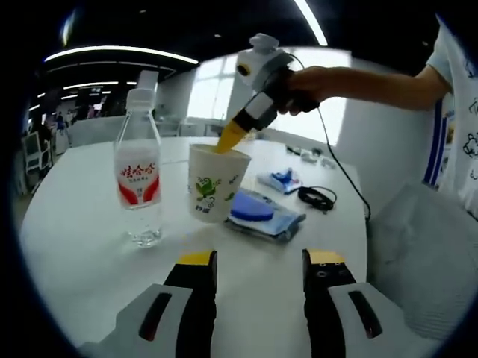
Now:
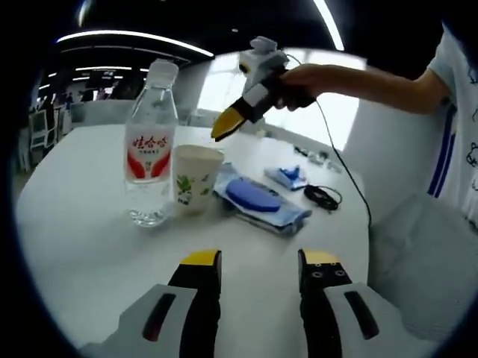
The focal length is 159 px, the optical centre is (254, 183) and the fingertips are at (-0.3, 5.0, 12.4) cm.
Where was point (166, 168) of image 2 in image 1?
[157, 191]
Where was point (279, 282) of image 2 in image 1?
[277, 289]
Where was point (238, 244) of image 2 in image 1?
[233, 255]
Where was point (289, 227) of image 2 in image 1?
[283, 235]
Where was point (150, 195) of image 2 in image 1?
[146, 218]
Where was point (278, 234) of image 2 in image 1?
[273, 242]
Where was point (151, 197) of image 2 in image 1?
[147, 219]
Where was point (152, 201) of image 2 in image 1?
[149, 223]
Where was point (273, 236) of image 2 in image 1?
[268, 244]
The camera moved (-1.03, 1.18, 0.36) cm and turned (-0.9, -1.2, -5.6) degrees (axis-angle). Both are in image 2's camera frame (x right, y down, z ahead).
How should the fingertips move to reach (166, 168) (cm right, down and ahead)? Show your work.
Same point in image 1: (157, 191)
Lens distortion: too large to triangulate
Depth ≈ 14.2 cm
Right of the camera ≈ -8.9 cm
Down from the camera ≈ -1.6 cm
From the fingertips = (right, down, depth) − fingertips = (-8.9, -1.6, 14.2) − (-0.3, 5.0, 12.4) = (-8.6, -6.6, 1.8) cm
Would the fingertips close on that exact spot? no
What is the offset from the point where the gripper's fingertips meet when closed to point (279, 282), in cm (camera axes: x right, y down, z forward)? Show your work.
Same point in image 1: (277, 289)
Lens distortion: too large to triangulate
Depth ≈ 13.9 cm
Right of the camera ≈ 2.6 cm
Down from the camera ≈ 10.1 cm
From the fingertips = (right, down, depth) − fingertips = (2.6, 10.1, 13.9) − (-0.3, 5.0, 12.4) = (2.9, 5.1, 1.5) cm
Would the fingertips close on that exact spot? no
